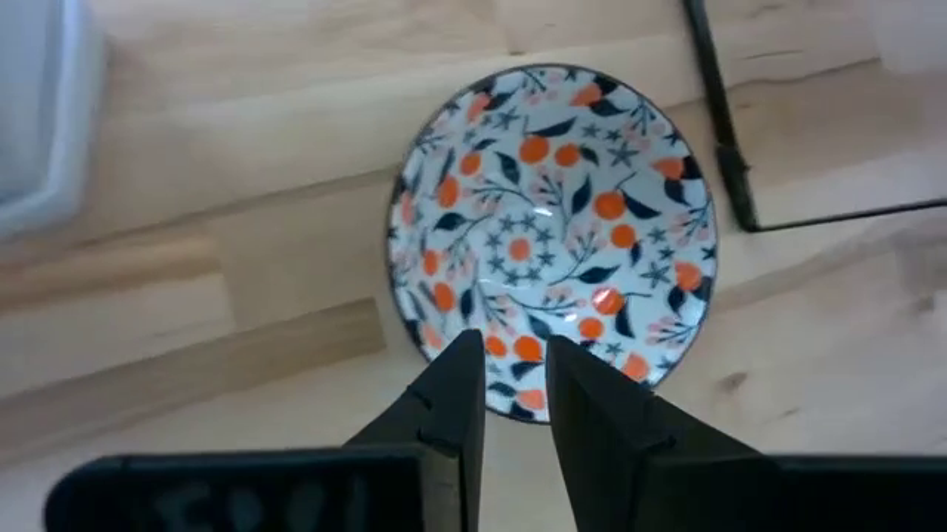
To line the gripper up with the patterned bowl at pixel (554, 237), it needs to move 1 inch to the right.
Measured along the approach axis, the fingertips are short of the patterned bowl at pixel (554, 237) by 4 inches.
